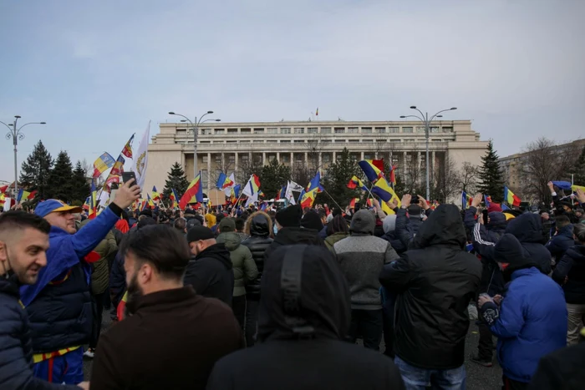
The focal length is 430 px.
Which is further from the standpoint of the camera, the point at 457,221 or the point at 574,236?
the point at 574,236

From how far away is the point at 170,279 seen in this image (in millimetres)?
2043

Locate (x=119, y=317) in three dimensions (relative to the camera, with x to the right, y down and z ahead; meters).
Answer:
(-1.78, 1.26, 4.45)

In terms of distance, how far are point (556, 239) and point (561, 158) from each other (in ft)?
161

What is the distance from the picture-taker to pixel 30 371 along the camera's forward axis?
6.37 feet

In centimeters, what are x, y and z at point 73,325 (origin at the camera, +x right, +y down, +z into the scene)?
(-163, 97, 323)

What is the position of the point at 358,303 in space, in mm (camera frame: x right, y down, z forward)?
(721, 1193, 4770)

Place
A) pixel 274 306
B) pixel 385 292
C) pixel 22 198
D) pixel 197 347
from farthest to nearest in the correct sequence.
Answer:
1. pixel 22 198
2. pixel 385 292
3. pixel 197 347
4. pixel 274 306

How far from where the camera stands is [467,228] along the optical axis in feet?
24.5

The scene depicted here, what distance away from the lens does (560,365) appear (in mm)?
1368

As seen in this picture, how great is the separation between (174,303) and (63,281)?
1.78 metres

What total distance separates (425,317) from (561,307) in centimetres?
96

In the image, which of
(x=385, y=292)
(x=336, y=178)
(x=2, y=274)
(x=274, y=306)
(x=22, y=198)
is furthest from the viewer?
(x=336, y=178)

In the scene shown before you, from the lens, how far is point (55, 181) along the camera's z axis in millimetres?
42781

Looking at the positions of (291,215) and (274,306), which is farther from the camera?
(291,215)

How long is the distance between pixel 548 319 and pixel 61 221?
378 cm

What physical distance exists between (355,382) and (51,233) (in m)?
2.87

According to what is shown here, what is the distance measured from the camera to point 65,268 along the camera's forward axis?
3.13 metres

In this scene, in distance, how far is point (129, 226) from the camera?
926 cm

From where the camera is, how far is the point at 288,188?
64.4ft

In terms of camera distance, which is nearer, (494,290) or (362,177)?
(494,290)

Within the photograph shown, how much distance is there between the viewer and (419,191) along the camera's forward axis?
37219 millimetres

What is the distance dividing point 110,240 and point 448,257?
492 centimetres
